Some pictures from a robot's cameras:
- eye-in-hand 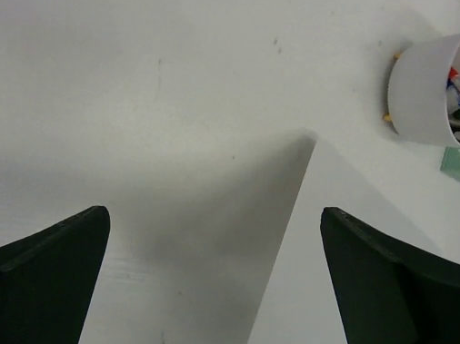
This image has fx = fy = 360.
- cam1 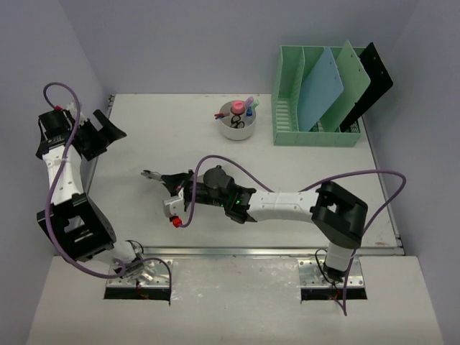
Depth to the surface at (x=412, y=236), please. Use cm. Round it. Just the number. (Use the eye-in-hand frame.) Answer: 59
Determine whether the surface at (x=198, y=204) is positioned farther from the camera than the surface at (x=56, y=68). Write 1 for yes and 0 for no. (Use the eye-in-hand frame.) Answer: 1
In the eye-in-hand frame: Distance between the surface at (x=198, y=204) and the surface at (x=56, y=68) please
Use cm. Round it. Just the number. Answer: 18
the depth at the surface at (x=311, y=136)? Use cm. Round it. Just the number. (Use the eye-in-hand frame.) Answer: 44
